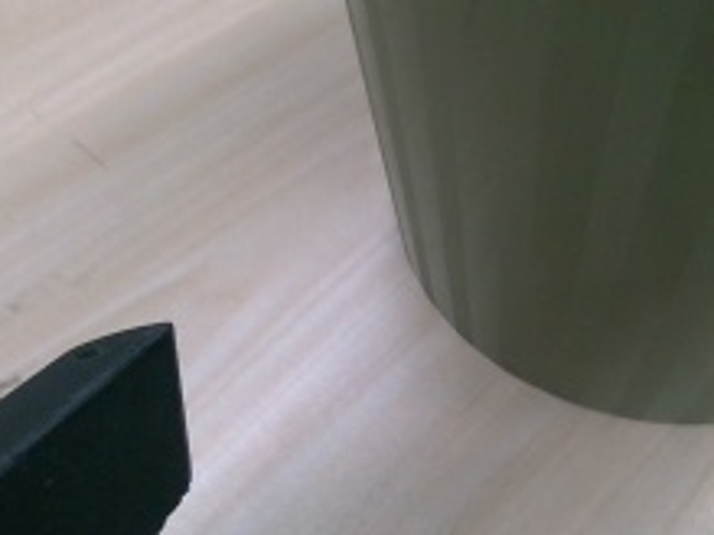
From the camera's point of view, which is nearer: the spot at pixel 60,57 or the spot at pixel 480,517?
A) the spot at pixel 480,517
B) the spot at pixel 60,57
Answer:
A
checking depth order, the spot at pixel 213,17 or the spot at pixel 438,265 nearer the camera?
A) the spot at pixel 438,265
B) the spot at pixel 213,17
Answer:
A
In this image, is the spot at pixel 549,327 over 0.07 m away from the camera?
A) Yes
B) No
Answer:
A
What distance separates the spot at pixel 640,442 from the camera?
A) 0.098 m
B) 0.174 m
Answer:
B
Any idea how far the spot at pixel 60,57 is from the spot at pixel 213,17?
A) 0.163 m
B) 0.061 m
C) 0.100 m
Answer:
B
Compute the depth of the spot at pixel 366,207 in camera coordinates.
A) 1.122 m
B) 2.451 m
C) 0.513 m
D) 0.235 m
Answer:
D
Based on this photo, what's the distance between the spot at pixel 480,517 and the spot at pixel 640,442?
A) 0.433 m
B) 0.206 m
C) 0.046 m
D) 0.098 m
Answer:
C
